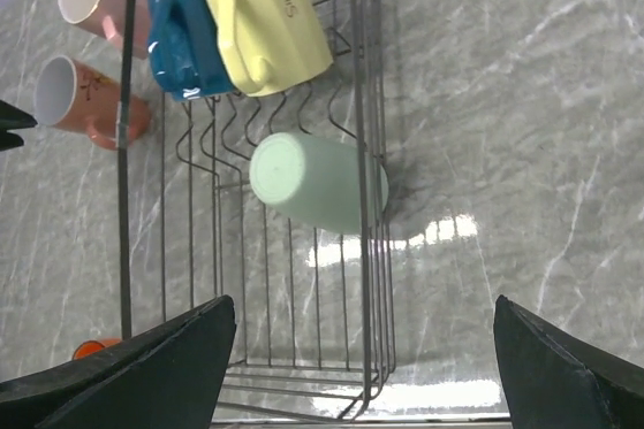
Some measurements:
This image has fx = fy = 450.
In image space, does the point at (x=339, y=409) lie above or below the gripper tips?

In the picture, the point at (x=339, y=409) is below the gripper tips.

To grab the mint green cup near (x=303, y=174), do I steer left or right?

Left!

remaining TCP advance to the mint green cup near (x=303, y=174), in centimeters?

16.0 centimeters.

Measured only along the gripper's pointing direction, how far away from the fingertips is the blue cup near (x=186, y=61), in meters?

About 0.297 meters, forward only.

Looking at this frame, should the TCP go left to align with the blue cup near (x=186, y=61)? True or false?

True.

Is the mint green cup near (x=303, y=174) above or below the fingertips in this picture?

The mint green cup near (x=303, y=174) appears above the fingertips in the picture.

